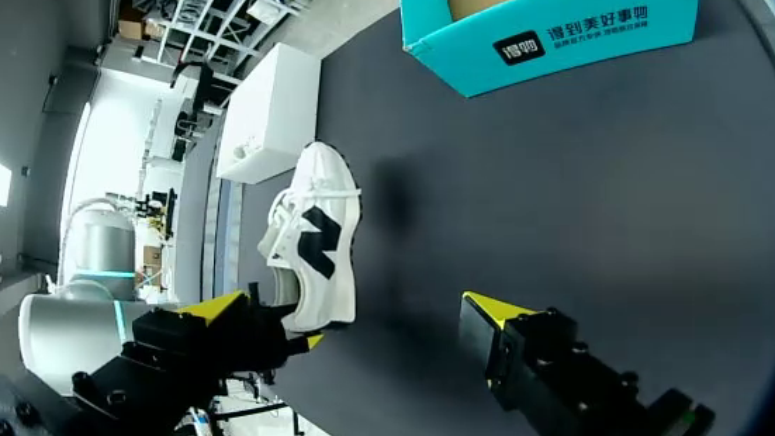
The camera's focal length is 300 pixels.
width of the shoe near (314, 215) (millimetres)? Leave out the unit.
126
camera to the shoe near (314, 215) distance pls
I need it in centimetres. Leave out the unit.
40.2
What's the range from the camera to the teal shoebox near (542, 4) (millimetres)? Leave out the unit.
212
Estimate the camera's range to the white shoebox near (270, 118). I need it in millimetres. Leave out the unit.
644
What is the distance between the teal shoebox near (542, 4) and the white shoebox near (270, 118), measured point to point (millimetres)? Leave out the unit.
579
